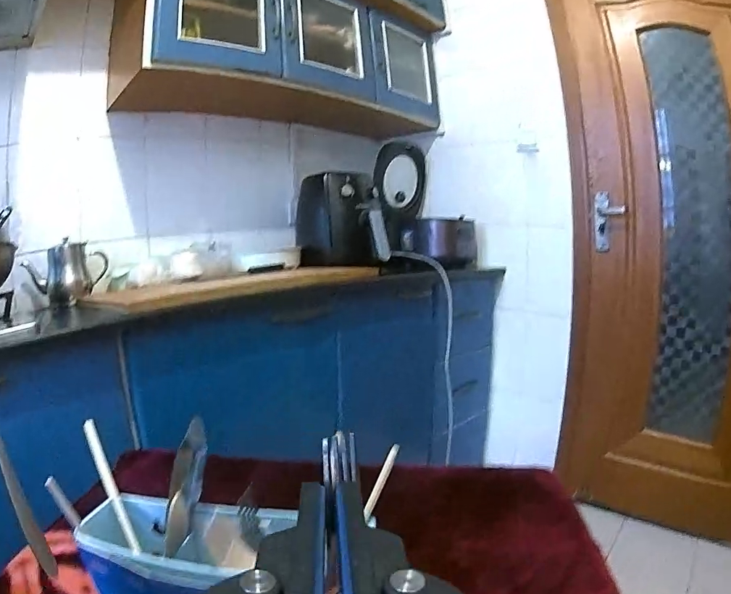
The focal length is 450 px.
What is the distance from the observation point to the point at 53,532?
1.102 ft

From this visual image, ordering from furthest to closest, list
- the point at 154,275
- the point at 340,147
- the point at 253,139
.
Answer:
the point at 340,147 > the point at 253,139 > the point at 154,275

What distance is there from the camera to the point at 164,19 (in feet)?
2.647

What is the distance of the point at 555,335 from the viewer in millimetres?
1401

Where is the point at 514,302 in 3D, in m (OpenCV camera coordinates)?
(0.518, 0.005, 1.497)

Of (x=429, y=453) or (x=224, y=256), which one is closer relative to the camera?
(x=224, y=256)

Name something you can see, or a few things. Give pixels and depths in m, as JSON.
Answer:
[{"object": "dark counter", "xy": [253, 293], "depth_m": 0.780}, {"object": "red floral blanket", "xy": [470, 532], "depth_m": 0.381}, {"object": "blue utensil box", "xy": [130, 575], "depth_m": 0.186}, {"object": "wooden door", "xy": [687, 242], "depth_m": 1.061}]

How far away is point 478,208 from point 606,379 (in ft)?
2.392

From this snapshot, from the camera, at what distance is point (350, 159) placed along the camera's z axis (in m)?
1.660

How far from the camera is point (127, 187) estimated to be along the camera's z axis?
3.517ft

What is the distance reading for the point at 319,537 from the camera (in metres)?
0.086

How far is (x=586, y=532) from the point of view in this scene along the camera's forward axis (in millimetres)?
354

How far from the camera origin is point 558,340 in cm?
139.1

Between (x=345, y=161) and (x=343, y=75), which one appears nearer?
(x=343, y=75)

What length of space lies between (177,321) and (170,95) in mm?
692

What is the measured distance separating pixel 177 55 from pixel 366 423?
100.2cm

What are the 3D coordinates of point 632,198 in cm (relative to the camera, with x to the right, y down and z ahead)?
(80.8, -33.5, 115.7)

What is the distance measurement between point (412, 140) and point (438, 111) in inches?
6.73
